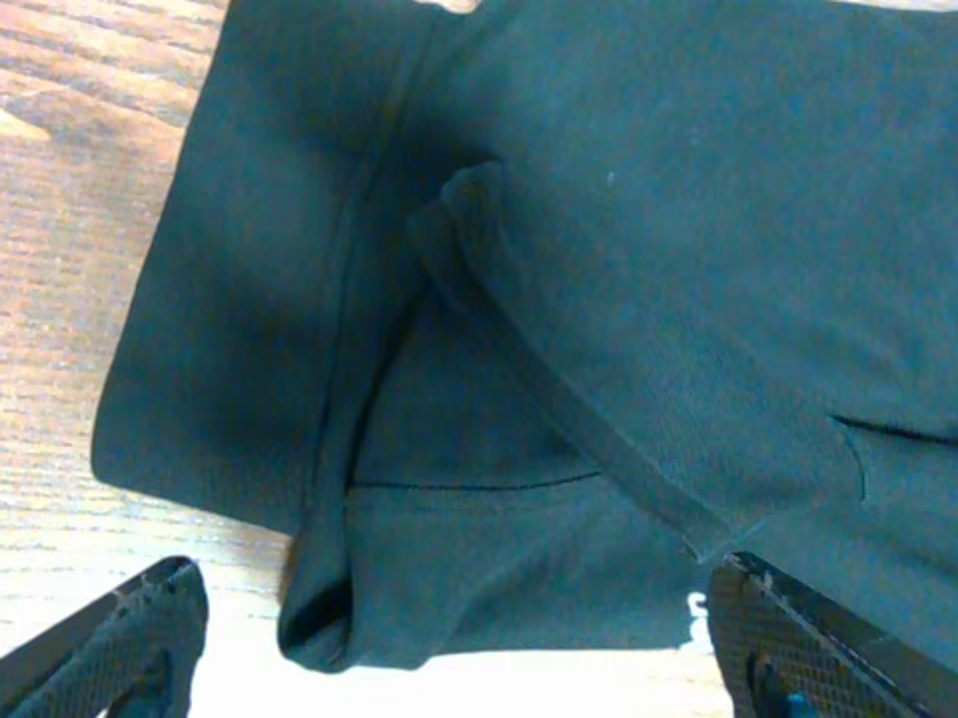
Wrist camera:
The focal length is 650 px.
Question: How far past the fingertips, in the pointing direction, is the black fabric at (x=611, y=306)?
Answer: Looks like 14.6 centimeters.

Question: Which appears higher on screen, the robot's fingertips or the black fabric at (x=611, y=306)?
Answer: The black fabric at (x=611, y=306) is higher in the photo.

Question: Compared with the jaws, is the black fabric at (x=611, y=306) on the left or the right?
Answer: From what I can see, right.

